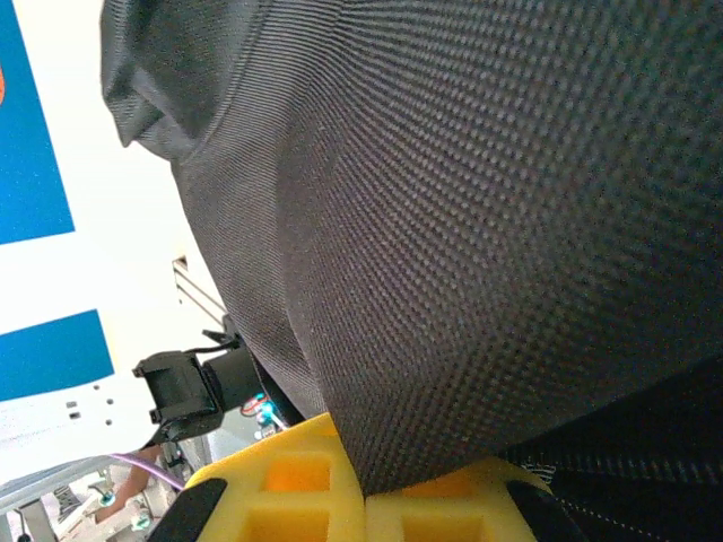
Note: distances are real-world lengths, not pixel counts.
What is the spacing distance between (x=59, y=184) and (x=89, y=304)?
18.4cm

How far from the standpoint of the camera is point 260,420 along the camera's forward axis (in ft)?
1.760

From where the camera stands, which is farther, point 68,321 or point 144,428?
point 68,321

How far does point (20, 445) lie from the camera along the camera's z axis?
0.330 metres

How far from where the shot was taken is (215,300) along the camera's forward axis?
2.029 ft

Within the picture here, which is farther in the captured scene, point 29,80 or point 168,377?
point 29,80

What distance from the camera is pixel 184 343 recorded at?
2.611 ft

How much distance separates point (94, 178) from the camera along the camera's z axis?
625 millimetres

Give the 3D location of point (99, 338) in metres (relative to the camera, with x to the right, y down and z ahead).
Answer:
(-0.404, 0.108, 0.688)

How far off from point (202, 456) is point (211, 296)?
19.48 inches

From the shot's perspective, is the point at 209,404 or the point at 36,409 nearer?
the point at 36,409

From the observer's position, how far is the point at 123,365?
734 mm

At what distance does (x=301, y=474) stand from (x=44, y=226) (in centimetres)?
68.6

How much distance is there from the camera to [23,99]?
0.552 metres

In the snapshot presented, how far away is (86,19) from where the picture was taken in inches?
22.31

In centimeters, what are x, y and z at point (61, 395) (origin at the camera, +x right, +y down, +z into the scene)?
(-24.7, 10.6, 36.6)

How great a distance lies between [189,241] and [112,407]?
311 mm

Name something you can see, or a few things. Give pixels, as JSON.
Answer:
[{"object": "backpack", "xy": [473, 226]}]
